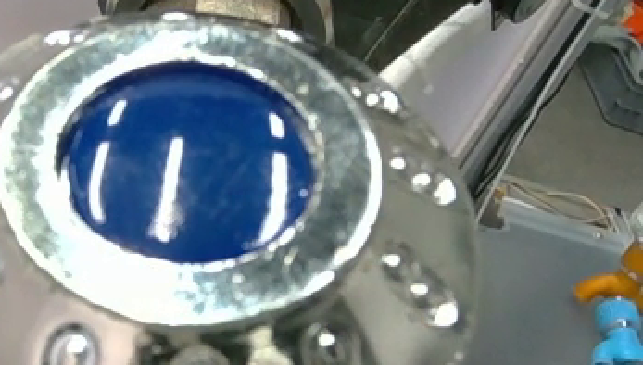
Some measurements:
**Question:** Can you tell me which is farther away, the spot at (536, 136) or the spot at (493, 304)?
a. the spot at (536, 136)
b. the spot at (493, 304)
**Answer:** a. the spot at (536, 136)

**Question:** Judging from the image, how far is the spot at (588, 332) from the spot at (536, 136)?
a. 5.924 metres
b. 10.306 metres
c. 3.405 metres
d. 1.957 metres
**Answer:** d. 1.957 metres

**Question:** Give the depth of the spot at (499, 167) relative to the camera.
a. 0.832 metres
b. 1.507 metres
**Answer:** a. 0.832 metres

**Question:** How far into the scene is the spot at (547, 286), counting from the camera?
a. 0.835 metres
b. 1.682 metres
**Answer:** a. 0.835 metres

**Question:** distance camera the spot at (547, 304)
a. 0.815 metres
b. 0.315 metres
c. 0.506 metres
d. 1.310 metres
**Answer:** a. 0.815 metres

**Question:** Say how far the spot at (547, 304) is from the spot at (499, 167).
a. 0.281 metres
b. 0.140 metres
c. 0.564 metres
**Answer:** b. 0.140 metres

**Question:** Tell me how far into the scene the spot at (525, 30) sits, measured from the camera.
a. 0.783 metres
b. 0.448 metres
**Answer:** a. 0.783 metres

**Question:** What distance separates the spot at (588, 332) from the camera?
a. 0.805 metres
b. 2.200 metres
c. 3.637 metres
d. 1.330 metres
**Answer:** a. 0.805 metres

